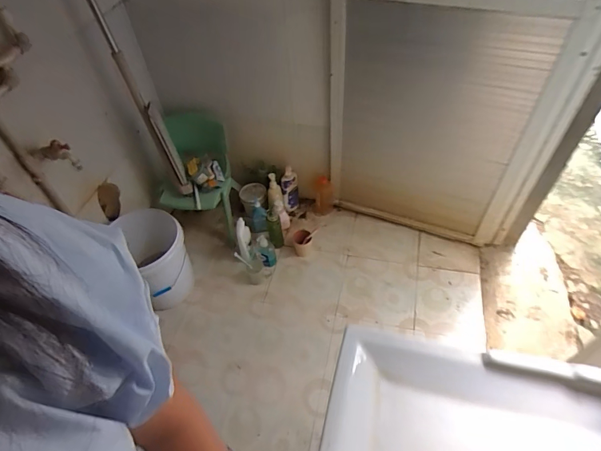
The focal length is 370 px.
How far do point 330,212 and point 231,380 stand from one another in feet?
2.792

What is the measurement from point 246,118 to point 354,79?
0.509m

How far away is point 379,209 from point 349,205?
143 mm

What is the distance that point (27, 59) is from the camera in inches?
53.20

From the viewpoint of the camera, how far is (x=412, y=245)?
5.286 ft

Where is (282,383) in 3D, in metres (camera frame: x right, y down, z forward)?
(-0.062, 0.551, 1.297)

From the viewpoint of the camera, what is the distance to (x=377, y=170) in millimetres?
1590

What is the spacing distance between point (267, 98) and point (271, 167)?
302 millimetres

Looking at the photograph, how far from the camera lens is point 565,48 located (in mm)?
956

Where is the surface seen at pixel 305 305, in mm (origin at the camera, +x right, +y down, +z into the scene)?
(18, 318, 1479)

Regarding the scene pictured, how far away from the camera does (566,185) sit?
72.34 inches

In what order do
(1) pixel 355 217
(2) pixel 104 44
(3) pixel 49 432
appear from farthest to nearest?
(1) pixel 355 217, (2) pixel 104 44, (3) pixel 49 432

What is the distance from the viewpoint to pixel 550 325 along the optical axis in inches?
53.94

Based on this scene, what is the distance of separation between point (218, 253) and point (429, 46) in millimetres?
1131

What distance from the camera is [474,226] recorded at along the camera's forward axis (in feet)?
4.976

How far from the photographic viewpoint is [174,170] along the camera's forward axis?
58.15 inches

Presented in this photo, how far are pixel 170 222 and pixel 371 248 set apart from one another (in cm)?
85.1

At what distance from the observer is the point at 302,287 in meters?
1.535

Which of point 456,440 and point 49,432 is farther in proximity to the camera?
point 456,440

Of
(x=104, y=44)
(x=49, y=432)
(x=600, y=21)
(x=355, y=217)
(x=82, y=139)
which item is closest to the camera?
(x=49, y=432)

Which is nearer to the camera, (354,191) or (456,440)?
(456,440)

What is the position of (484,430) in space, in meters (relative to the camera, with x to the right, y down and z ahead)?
(0.246, 0.273, 0.495)

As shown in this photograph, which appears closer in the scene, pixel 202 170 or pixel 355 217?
pixel 202 170
